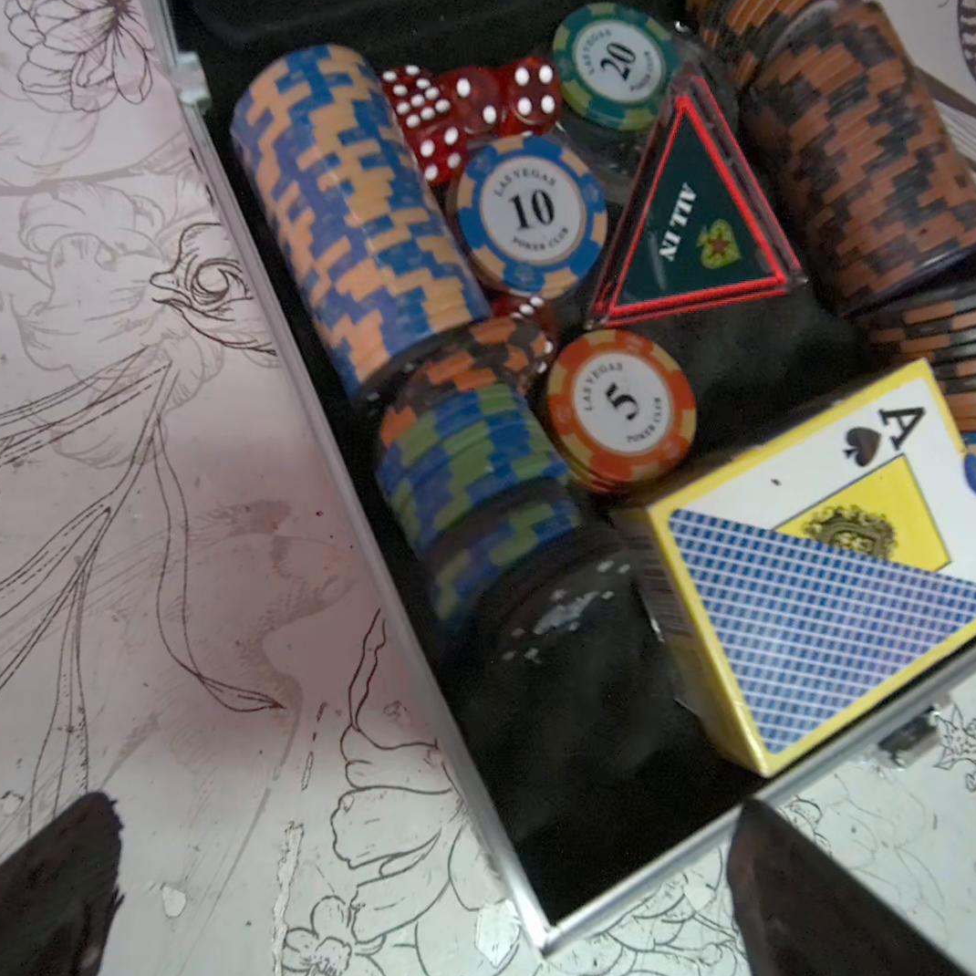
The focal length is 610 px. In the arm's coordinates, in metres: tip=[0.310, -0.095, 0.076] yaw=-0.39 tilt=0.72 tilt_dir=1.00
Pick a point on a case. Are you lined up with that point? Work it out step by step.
Case: at (445, 6)
Going straight down, the gripper lands at: (388, 757)
Error right in the picture ~ 0.012 m
Error up in the picture ~ 0.189 m
Picture right, in the arm's axes = (cos(yaw), sin(yaw)) = (cos(-0.39), sin(-0.39)) = (0.925, -0.380)
Picture up, in the arm's axes = (-sin(yaw), cos(yaw)) = (0.380, 0.925)
Move = error right * picture right + error up * picture up = 0.012 * (0.925, -0.380) + 0.189 * (0.380, 0.925) = (0.083, 0.170) m
Goal = tip + move = (0.310, -0.095) + (0.083, 0.170) = (0.393, 0.075) m
Distance to move = sqrt(0.083**2 + 0.170**2) = 0.189 m
Lined up (within 0.02 m)? 0.189 >= 0.02, so no
